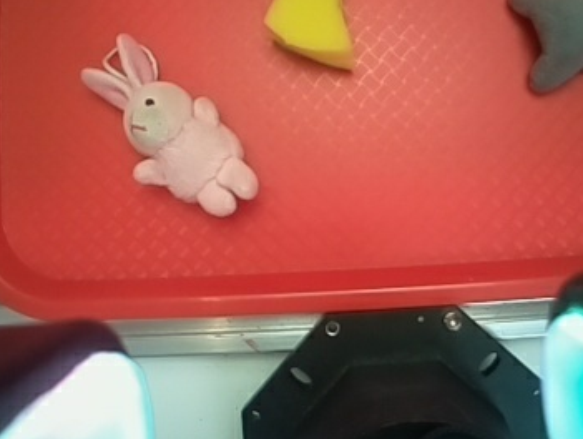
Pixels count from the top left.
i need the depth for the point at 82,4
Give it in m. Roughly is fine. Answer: 0.31
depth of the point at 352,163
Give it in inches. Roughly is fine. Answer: 12
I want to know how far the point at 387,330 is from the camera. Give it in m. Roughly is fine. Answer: 0.28
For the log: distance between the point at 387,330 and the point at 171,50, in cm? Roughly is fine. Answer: 19
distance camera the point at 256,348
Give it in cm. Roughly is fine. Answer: 31
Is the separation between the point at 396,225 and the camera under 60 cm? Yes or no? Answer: Yes.
